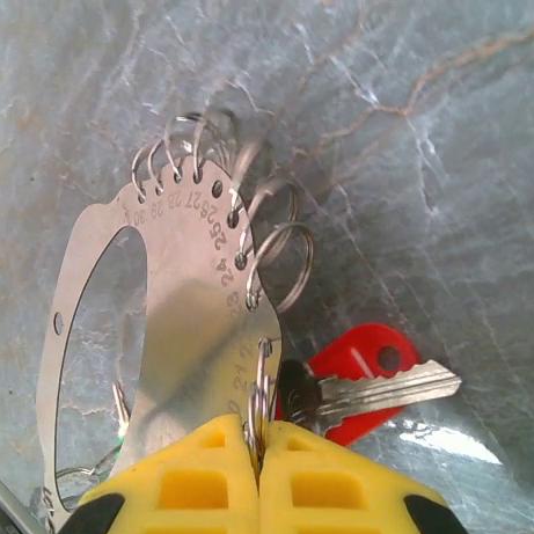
Measured sideways from the fingers, the position of the red key seen at (351, 353) is 2.2 cm right.
The approach-axis offset between the TCP and the red key seen at (351, 353) is 2.5 cm.
In the eye-in-hand camera, the up/down gap between the gripper's aim and the red key seen at (351, 353) is 0.5 cm up.
